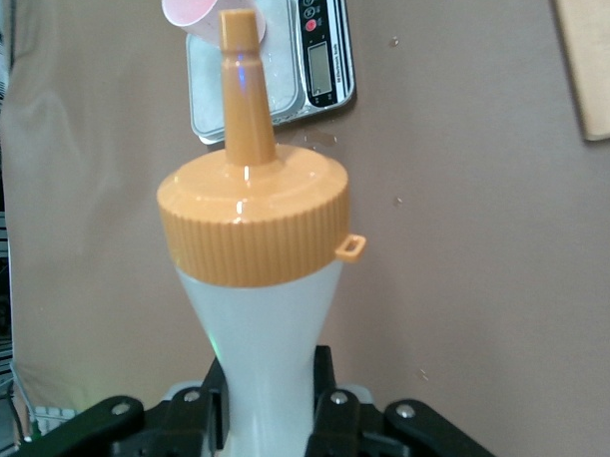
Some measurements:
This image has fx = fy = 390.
1. Less than 14 centimetres from the camera: is that where the cup at (205, 7) is?
No
2. Less than 5 centimetres from the camera: is that where the orange nozzle cap at (254, 230) is?
No
3. Less than 20 centimetres from the camera: is that where the spot at (155, 34) is?
No
4. Less than 80 centimetres from the camera: is that where the spot at (489, 196) is?
Yes
5. Less than 90 centimetres from the camera: is that where the spot at (408, 167) is?
Yes
6. Less than 47 centimetres from the camera: is that where the spot at (565, 27) is?
Yes
7. quick check: the spot at (63, 142) or the spot at (385, 41) closer to cam?
spot at (385, 41)
8. Straight-line distance, the orange nozzle cap at (254, 230) to the cup at (205, 7)? Answer in cm.
33.0
